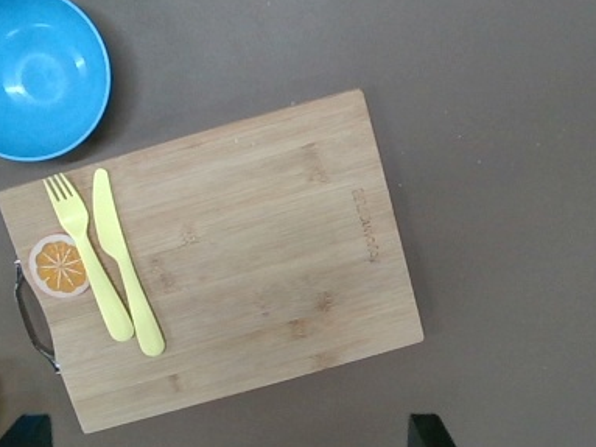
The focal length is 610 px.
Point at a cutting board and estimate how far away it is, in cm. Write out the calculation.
Location: (259, 223)
Edges: (44, 312), (393, 214)
Span in pixels = √((393 − 44)² + (312 − 214)²) = 362 px
Actual span ≈ 32.1 cm
Depth = focal length × actual span / span in pixels = 610 × 32.1 / 362 = 54.1 cm
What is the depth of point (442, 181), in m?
0.54
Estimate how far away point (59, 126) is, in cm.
50.0
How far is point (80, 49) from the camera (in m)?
0.49
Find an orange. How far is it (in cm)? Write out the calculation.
Location: (55, 262)
Edges: (42, 239), (71, 296)
Span in pixels = √((71 − 42)² + (296 − 239)²) = 64 px
Actual span ≈ 5.6 cm
Depth = focal length × actual span / span in pixels = 610 × 5.6 / 64 = 53.4 cm
